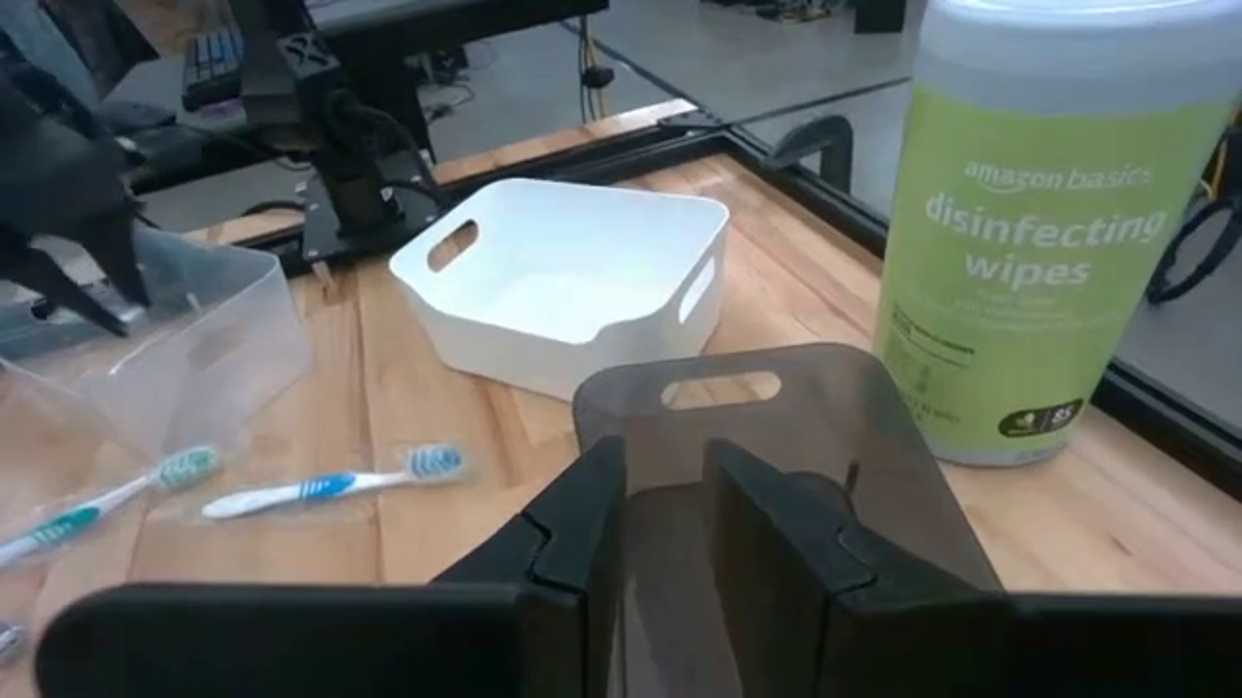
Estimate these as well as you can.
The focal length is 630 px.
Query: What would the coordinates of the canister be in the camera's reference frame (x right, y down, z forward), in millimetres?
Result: 160, -51, 230
